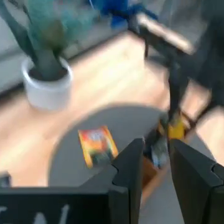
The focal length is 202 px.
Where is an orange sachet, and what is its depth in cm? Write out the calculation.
Location: (98, 145)
Opposite edges: (94, 129), (102, 163)
Apparent size = √((102 - 94)² + (163 - 129)²) = 35 px
Actual size ≈ 7.5 cm
Depth = focal length × actual size / apparent size = 202 × 7.5 / 35 = 43.3 cm
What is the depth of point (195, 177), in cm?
6.9
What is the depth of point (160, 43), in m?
0.75
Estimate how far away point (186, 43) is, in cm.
84.0
